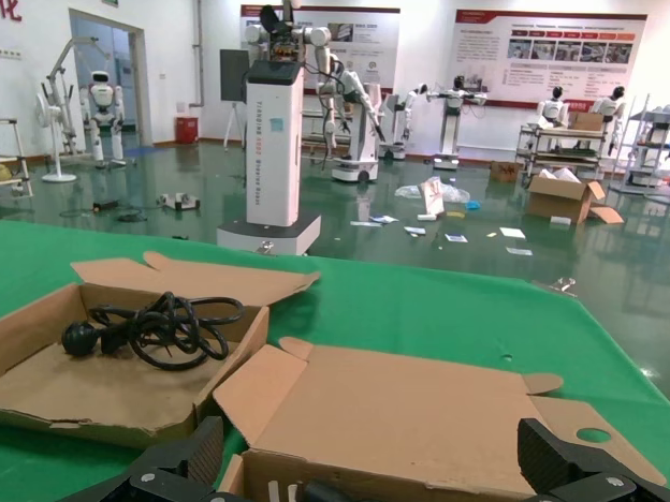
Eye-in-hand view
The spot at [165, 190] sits 15 ft from the camera.
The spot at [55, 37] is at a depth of 16 ft.
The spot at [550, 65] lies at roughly 20 ft from the camera.
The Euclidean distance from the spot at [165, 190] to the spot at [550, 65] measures 18 ft.
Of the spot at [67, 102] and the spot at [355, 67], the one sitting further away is the spot at [355, 67].
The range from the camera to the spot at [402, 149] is 21 ft.
